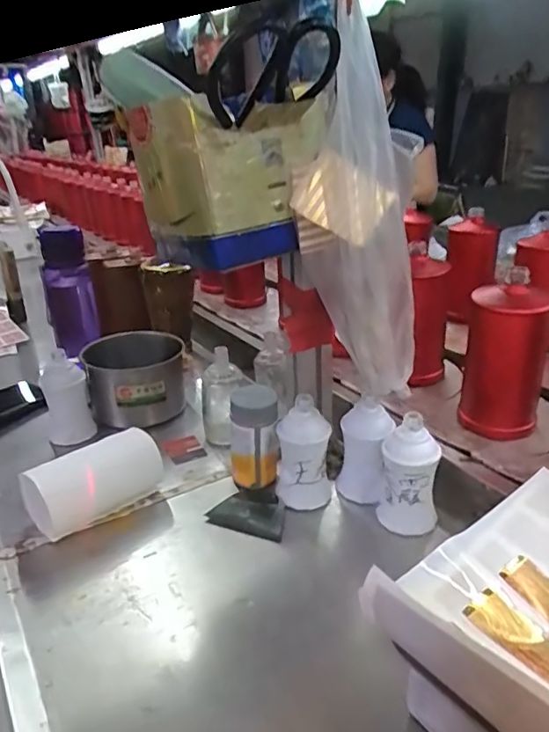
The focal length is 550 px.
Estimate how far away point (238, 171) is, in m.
0.44
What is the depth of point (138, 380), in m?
0.73
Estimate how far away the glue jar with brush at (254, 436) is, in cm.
61.2
